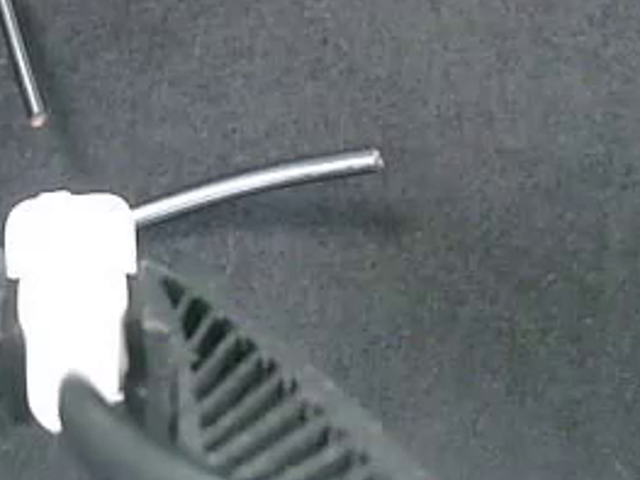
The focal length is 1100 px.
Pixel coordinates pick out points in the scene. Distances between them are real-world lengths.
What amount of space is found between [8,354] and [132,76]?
11.0cm

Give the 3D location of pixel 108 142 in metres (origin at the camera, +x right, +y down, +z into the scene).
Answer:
(-0.041, -0.019, 0.214)

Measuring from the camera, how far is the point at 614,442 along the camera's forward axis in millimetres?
221

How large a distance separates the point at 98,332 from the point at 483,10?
0.134 meters

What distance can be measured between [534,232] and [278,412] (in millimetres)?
128

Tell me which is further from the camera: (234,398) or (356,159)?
(356,159)

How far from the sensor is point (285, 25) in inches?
8.76

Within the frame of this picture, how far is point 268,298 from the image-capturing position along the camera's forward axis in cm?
21.5

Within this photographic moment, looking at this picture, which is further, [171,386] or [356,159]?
[356,159]

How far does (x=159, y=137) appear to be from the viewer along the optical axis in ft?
0.707

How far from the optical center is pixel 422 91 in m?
0.225

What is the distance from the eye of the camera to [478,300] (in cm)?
22.1

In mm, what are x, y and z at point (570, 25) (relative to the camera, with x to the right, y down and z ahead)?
(50, -44, 232)

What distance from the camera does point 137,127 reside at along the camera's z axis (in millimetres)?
215

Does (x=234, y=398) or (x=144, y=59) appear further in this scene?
(x=144, y=59)

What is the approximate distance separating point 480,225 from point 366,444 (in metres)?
0.126

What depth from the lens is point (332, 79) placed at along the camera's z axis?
223 mm

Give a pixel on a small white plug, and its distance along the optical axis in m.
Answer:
(66, 296), 0.123 m
